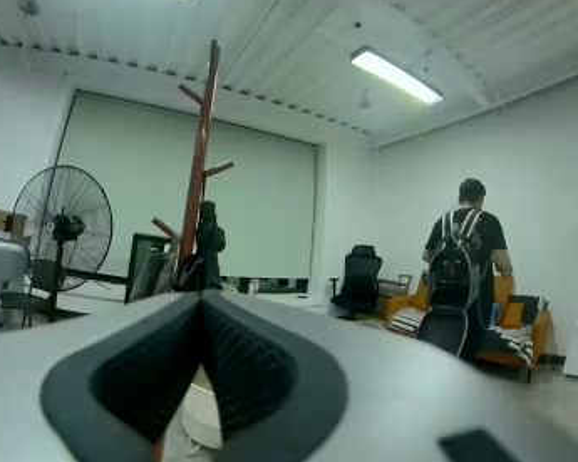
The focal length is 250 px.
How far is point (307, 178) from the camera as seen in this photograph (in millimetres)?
3764

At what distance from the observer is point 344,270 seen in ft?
12.95

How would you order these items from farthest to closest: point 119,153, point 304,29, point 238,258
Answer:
point 238,258 → point 119,153 → point 304,29

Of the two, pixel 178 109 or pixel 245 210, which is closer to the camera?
pixel 178 109

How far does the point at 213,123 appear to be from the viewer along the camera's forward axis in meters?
2.94

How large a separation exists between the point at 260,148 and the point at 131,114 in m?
1.76

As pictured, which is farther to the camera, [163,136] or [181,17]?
[163,136]

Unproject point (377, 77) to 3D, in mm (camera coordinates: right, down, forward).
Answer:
(1067, -1580, 2529)

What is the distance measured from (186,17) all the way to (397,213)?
365.9 centimetres

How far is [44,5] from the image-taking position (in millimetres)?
914

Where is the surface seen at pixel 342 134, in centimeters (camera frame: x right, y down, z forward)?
(88.2, -143.7, 386.9)

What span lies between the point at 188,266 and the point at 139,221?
245.1cm

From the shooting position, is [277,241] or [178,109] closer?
[178,109]

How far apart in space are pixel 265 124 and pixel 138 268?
2.37 meters

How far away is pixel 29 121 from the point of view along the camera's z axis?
5.076 ft

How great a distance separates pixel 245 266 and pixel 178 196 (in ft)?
4.06

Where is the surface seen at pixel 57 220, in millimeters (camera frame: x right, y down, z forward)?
(-1361, 11, 1124)

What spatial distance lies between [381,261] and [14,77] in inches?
204.65

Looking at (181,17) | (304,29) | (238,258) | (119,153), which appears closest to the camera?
(181,17)

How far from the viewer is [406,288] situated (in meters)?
3.55

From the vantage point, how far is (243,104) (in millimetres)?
2937

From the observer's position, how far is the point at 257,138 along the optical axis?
3293 mm

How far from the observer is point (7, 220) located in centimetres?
146.9
